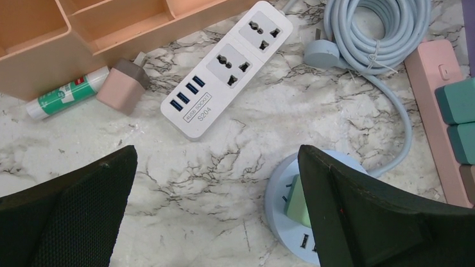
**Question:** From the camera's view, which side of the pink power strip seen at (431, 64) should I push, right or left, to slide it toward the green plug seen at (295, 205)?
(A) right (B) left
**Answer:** A

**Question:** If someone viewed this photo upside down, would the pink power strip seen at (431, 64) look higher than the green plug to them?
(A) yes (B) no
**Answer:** B

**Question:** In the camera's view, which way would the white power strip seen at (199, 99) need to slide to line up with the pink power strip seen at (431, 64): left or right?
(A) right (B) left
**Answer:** A

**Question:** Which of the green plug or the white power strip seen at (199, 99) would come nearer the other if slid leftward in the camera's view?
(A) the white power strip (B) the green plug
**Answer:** B

